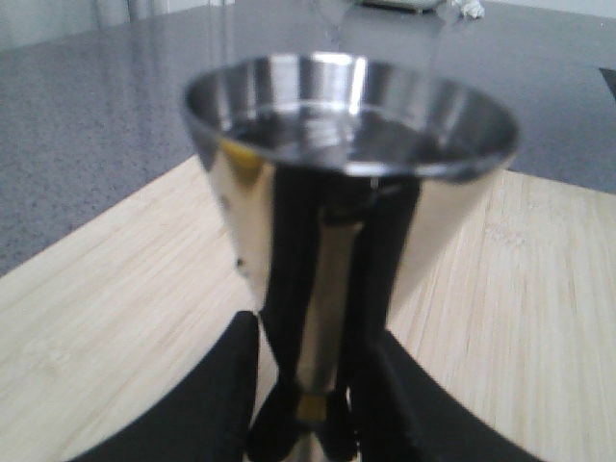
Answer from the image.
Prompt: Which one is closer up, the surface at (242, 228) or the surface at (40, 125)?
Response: the surface at (242, 228)

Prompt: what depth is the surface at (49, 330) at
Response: about 16.8 cm

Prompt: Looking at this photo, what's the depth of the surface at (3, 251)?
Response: about 23.1 cm

